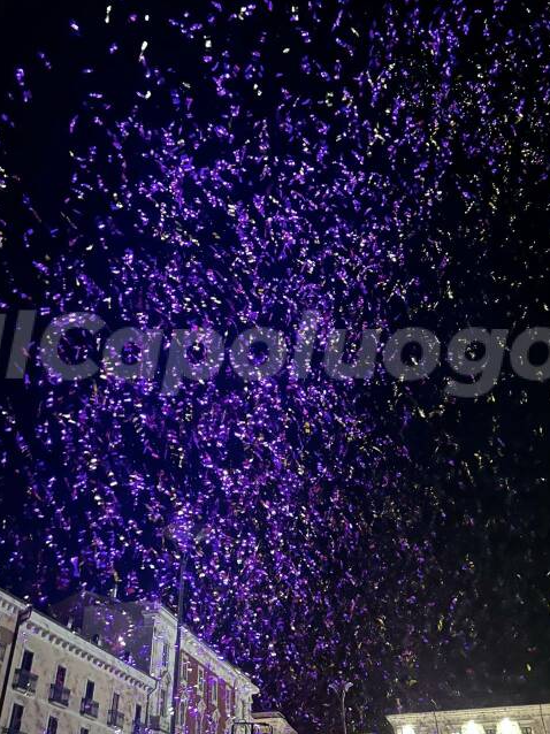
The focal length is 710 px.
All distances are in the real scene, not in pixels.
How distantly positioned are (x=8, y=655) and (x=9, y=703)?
162 centimetres

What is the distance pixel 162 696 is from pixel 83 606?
6.25m

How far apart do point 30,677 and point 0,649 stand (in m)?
2.11

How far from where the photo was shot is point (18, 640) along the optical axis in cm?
2610

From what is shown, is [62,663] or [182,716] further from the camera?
[182,716]

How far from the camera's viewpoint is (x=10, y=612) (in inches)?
1017

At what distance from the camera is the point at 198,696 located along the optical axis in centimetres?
4298

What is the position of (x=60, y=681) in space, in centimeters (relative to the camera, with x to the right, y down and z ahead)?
(-856, 1257, 2854)

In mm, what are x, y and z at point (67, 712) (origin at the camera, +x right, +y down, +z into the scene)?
(-8291, 13827, 28607)

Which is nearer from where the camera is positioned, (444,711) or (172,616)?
(172,616)

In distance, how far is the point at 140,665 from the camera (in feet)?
120

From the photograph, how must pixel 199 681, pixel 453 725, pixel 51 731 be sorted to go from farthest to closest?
pixel 453 725 → pixel 199 681 → pixel 51 731

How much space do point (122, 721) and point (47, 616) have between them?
8.42m

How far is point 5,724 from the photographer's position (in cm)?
2474

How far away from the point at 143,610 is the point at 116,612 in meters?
1.39

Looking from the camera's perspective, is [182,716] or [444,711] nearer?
[182,716]

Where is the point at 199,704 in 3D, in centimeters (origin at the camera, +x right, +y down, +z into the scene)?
(-453, 2031, 4306)

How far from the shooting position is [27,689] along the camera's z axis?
25941 mm

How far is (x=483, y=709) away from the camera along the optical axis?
5553cm

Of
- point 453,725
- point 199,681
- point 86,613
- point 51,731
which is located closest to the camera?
point 51,731

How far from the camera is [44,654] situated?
2768 centimetres

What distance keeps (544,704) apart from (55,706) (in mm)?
41418

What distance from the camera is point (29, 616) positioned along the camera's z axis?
26.3 meters
